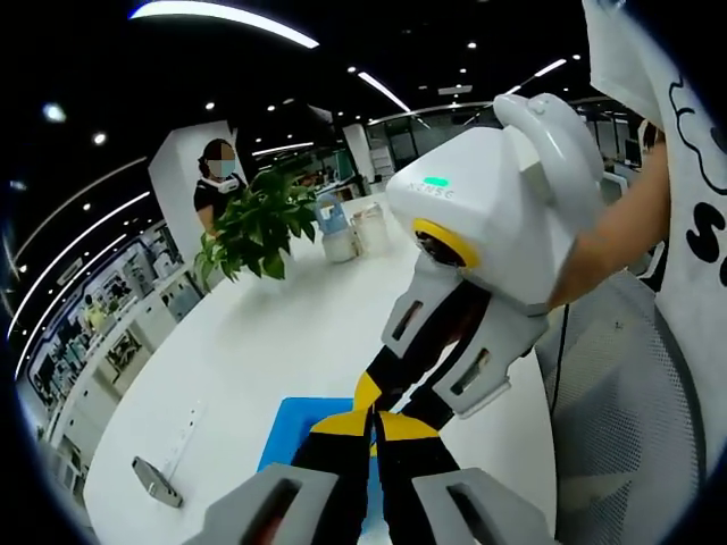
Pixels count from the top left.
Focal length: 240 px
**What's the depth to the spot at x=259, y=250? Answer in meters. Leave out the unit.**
0.534

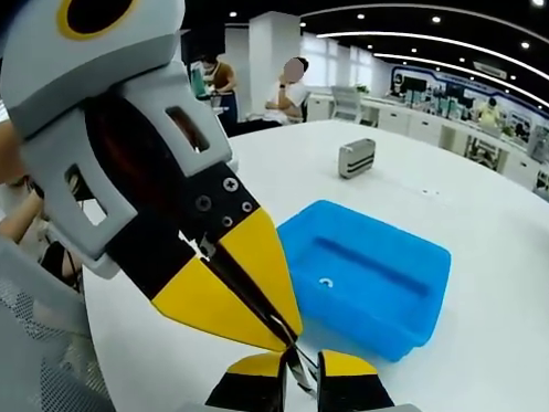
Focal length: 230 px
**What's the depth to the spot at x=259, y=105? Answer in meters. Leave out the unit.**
3.673

